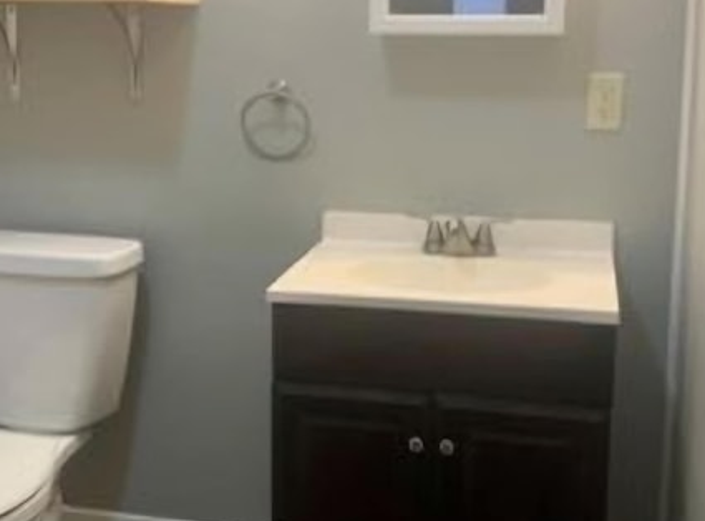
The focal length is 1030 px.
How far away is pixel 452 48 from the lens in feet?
7.28

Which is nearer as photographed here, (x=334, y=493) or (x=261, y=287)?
(x=334, y=493)

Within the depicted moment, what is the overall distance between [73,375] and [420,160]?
3.00ft

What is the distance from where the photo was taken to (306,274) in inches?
80.6

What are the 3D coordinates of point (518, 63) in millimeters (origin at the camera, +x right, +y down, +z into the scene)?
(356, -422, 2204)

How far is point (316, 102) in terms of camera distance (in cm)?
231

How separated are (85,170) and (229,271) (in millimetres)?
428

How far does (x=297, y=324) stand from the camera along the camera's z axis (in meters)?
1.96

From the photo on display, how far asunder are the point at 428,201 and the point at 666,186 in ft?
1.65

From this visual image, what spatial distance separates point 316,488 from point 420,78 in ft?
2.96

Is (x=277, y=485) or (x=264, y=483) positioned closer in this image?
(x=277, y=485)

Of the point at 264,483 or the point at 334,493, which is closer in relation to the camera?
the point at 334,493

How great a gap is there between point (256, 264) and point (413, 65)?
0.59 m

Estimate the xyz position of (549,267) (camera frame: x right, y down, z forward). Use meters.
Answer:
(0.41, 0.01, 2.16)

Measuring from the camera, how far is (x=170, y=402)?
250 cm

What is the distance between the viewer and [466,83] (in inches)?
88.0

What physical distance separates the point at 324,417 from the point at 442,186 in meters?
0.62

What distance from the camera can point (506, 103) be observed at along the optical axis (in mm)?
2228

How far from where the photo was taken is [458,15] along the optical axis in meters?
2.14

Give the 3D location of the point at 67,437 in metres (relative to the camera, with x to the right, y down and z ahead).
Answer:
(-0.65, 0.40, 2.31)

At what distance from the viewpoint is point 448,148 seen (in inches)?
89.4
